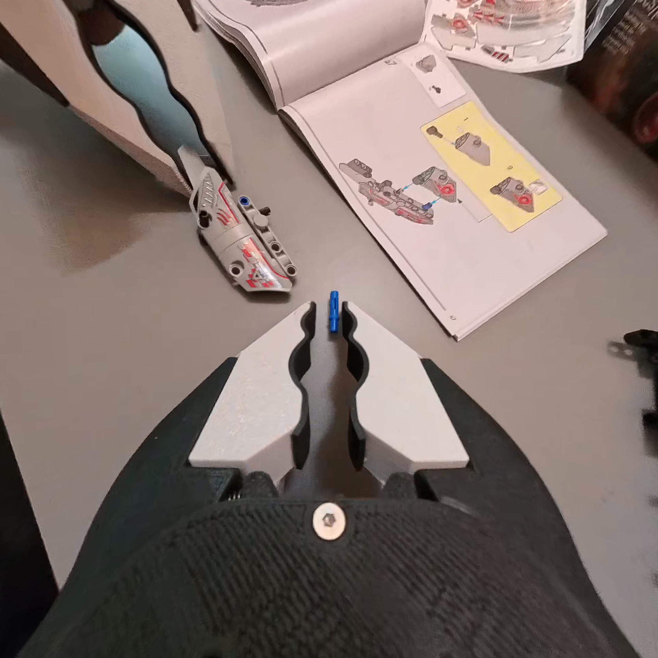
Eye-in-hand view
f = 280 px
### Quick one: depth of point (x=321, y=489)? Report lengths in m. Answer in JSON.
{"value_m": 0.137}

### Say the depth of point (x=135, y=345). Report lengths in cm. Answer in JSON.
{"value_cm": 15.2}

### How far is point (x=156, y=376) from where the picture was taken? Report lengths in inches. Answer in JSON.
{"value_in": 5.8}

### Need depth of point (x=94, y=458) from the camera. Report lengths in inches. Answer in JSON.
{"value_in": 5.4}

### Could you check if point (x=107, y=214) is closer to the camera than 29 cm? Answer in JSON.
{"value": true}

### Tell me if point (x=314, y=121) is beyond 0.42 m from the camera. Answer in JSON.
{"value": false}

